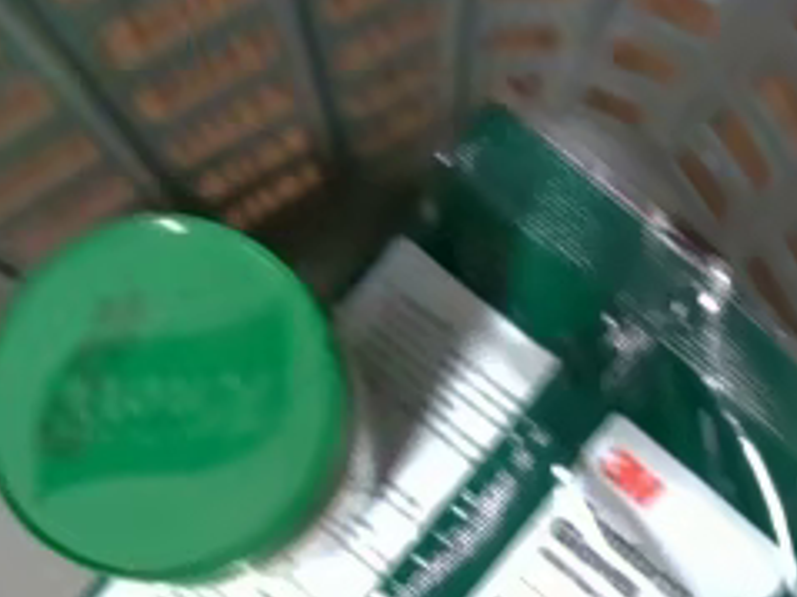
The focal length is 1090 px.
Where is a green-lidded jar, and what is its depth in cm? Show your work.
Position in the image: (168, 408)
Edge pixels: (80, 239), (241, 561)
Apparent size = √((241 − 80)² + (561 − 239)²) = 360 px
True size ≈ 6.5 cm
Depth = focal length × true size ÷ apparent size = 1090 × 6.5 ÷ 360 = 19.7 cm
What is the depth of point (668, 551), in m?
0.267
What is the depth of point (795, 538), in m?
0.267
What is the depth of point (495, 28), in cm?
22.5
